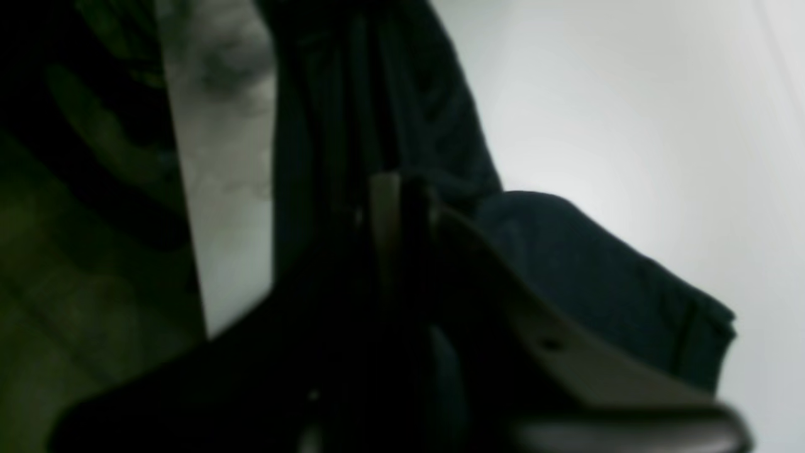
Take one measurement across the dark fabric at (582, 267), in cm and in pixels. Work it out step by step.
Actual size ≈ 14.7 cm
Opposite edges: (483, 201), (721, 361)
Size in pixels = √((721 - 483)² + (361 - 201)²) = 287 px
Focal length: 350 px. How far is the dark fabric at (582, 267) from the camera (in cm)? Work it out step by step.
Depth = focal length · actual size / size in pixels = 350 · 14.7 / 287 = 17.9 cm
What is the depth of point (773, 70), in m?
0.240
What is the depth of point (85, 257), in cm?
81.2
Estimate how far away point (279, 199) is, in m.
0.188
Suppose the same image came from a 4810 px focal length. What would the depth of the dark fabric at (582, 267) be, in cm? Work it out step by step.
Depth = focal length · actual size / size in pixels = 4810 · 14.7 / 287 = 246.4 cm
